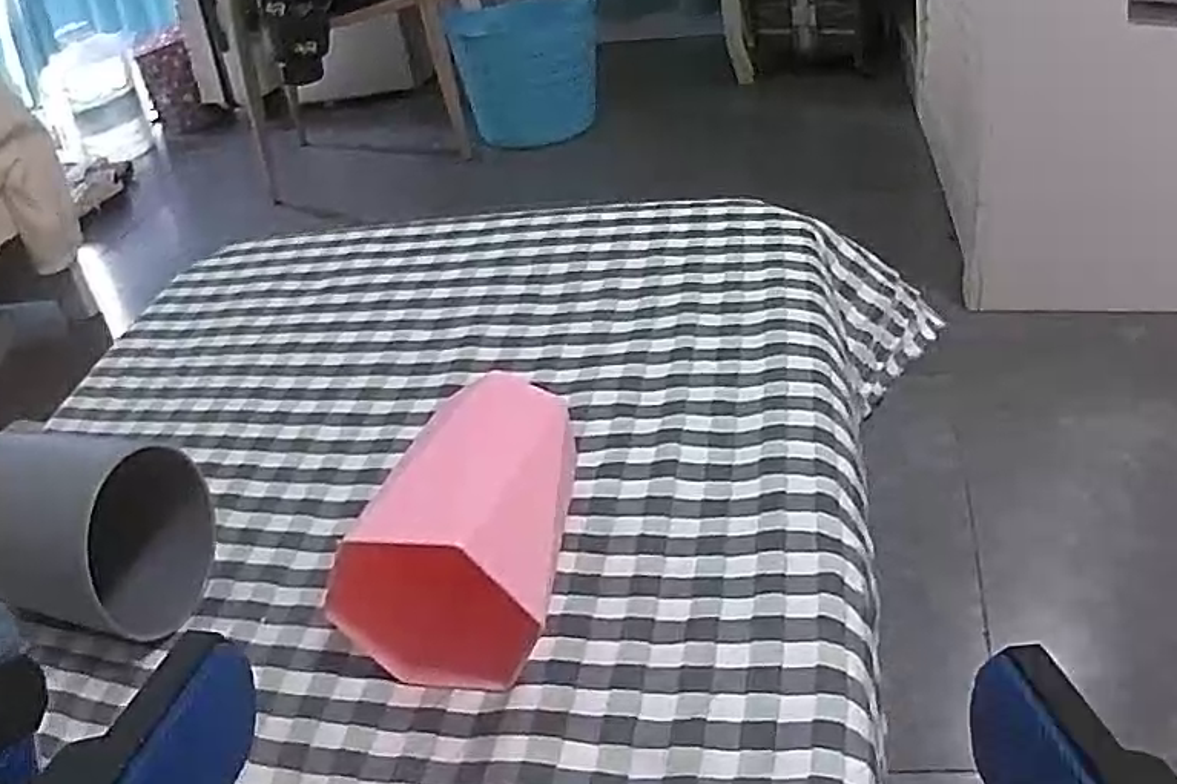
Mirror the photo across its vertical centre line. From the grey cup @ (x=80, y=525), which way is the pink cup @ (x=454, y=533) now, right or left?
Answer:
left
If motion from the grey cup @ (x=80, y=525)'s position to the pink cup @ (x=454, y=533)'s position continued one more equal step, would it end up to the right or left of the pink cup @ (x=454, y=533)?
Answer:
right
